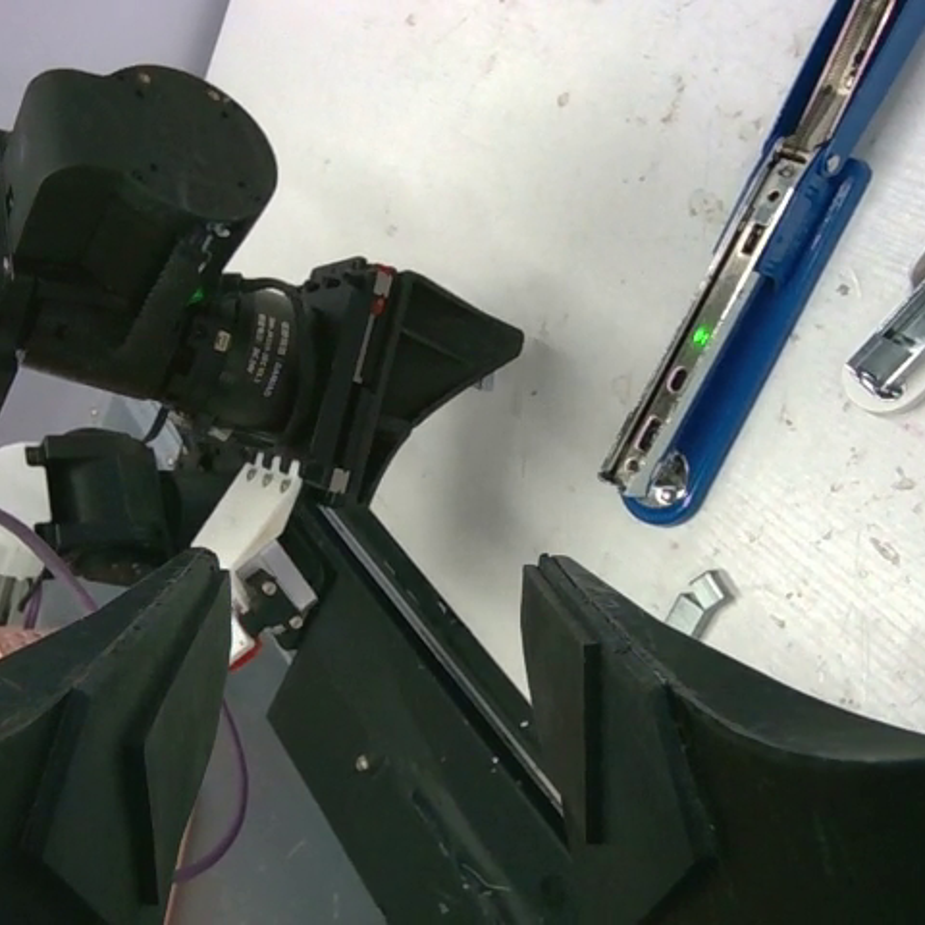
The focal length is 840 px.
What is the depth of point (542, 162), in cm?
40.2
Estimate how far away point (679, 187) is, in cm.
34.7
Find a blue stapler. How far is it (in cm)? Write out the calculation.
Pixel: (808, 182)
Opposite edges: (726, 228), (819, 274)
Apparent span = √((819 − 726)² + (274 − 228)²) = 104 px
Real span ≈ 3.8 cm
Distance from the camera = focal length × real span ÷ apparent span = 840 × 3.8 ÷ 104 = 30.7 cm
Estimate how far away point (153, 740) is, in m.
0.100
